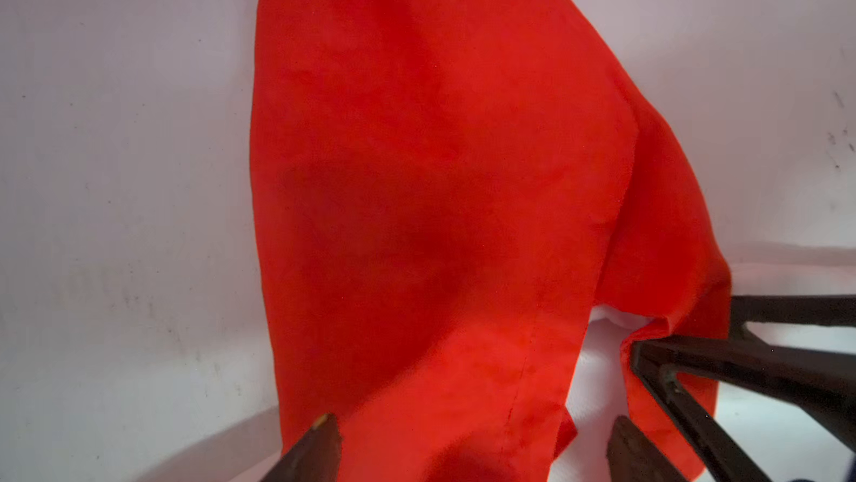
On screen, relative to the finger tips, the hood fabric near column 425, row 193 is higher.
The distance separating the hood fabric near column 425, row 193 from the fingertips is 8.9 cm.
